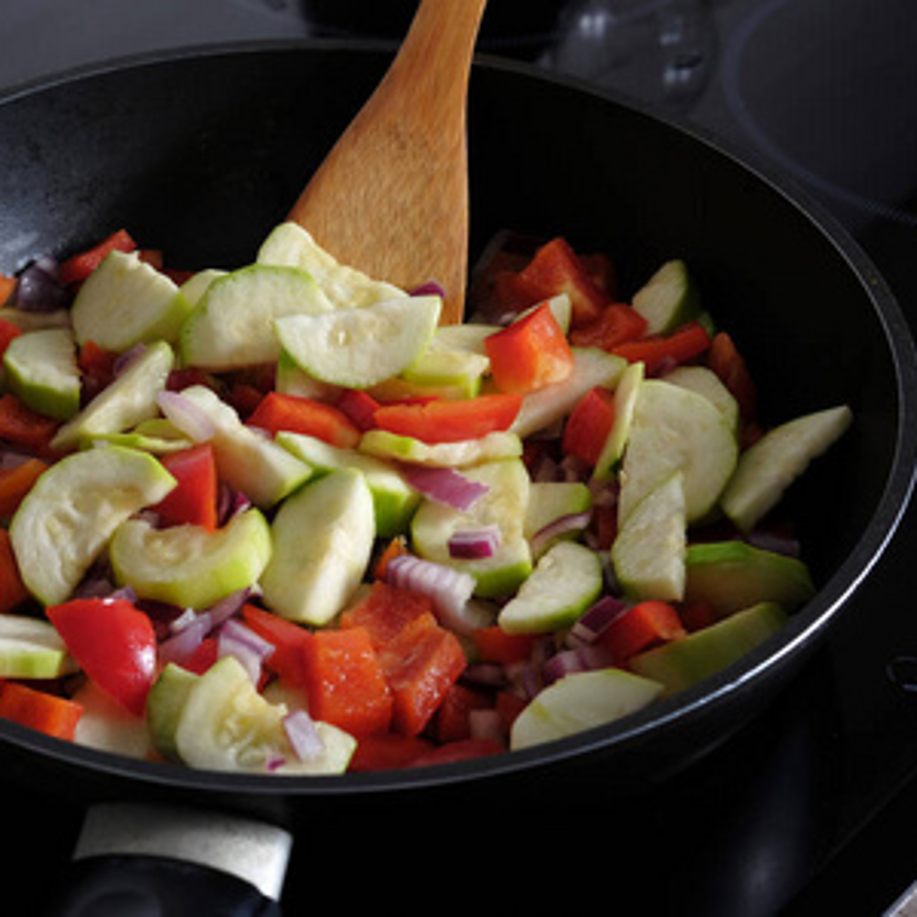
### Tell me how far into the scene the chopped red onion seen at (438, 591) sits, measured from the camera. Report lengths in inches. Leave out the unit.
22.3

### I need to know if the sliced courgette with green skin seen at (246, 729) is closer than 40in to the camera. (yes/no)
yes

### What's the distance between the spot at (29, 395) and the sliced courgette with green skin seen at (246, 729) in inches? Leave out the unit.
5.5

